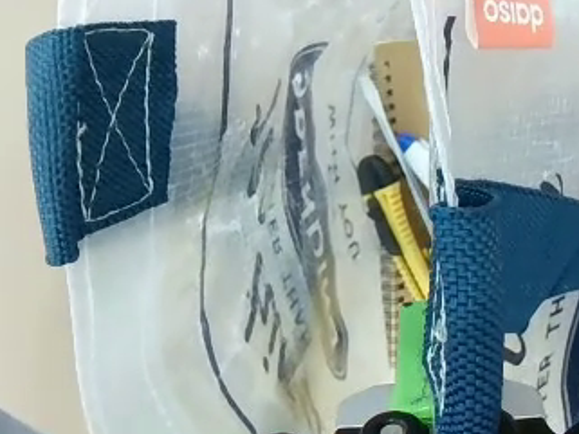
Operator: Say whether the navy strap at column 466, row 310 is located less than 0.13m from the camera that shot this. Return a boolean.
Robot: true
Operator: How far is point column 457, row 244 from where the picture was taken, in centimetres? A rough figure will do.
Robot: about 9cm
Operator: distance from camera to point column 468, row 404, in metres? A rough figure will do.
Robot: about 0.09m
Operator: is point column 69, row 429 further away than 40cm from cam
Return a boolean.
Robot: true
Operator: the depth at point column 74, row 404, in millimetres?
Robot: about 605mm
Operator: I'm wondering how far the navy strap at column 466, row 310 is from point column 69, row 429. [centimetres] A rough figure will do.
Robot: about 62cm
